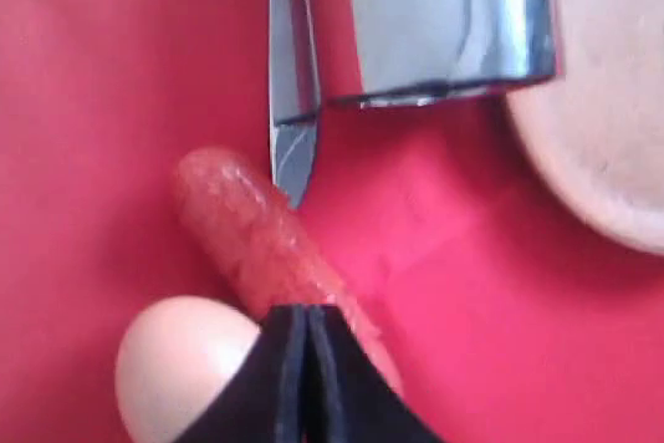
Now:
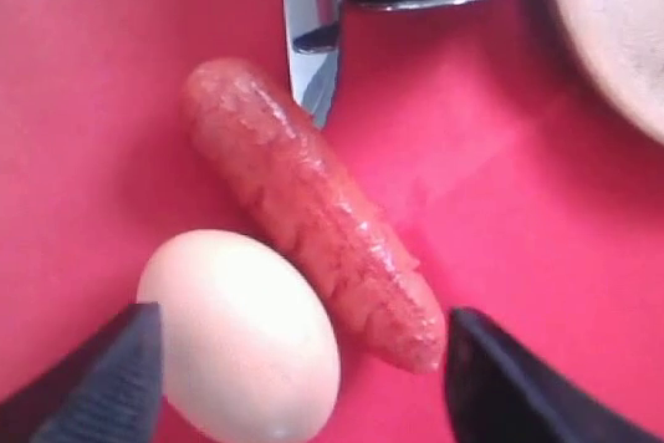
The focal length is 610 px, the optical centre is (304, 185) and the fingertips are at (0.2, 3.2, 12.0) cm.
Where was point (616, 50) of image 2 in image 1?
[562, 149]
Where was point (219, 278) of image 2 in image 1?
[198, 345]
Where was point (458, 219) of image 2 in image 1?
[417, 292]
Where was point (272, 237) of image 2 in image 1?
[247, 304]
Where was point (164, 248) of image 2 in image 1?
[149, 314]
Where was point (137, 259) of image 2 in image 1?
[120, 319]
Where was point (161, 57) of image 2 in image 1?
[154, 138]
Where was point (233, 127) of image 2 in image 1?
[218, 209]
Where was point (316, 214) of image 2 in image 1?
[288, 287]
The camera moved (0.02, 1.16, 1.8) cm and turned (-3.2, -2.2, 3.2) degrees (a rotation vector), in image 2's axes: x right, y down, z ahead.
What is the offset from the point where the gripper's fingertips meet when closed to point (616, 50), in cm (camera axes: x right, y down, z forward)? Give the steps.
Same point in image 1: (562, 149)
Lens distortion: small
With the camera's turn undone = (562, 149) rotated by (3.2, 2.2, -3.2) degrees = (588, 98)
Parallax in y = 98 - 50 = 48 px
Pixels from centre = 98 - 185 = -87 px
Depth = (focal length * move down - pixels from centre * move ahead) / parallax = (610 * 1.16 - (-87) * 1.8) / 48 = (707.6 - (-156.6)) / 48 = 864.2 / 48 = 18.0 cm
Right of the camera = (x - centre x) * depth / focal length = (616 - 304) * 18.0 / 610 = 9.2 cm
Down from the camera = (y - centre y) * depth / focal length = (50 - 185) * 18.0 / 610 = -4.0 cm
From the fingertips = (right, down, depth) - fingertips = (9.2, -4.0, 18.0) - (0.2, 3.2, 12.0) = (9.0, -7.2, 6.0) cm
Between the fingers? no
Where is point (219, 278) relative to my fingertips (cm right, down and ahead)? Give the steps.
Same point in image 1: (198, 345)
Lens distortion: small
With the camera's turn undone = (198, 345) rotated by (3.2, 2.2, -3.2) degrees = (231, 313)
Parallax in y = 313 - 278 = 35 px
Pixels from centre = 313 - 185 = 128 px
Depth = (focal length * move down - pixels from centre * move ahead) / parallax = (610 * 1.16 - 128 * 1.8) / 35 = (707.6 - 230.4) / 35 = 477.2 / 35 = 13.6 cm
Right of the camera = (x - centre x) * depth / focal length = (219 - 304) * 13.6 / 610 = -1.9 cm
Down from the camera = (y - centre y) * depth / focal length = (278 - 185) * 13.6 / 610 = 2.1 cm
From the fingertips = (right, down, depth) - fingertips = (-1.9, 2.1, 13.6) - (0.2, 3.2, 12.0) = (-2.1, -1.1, 1.6) cm
Between the fingers? no
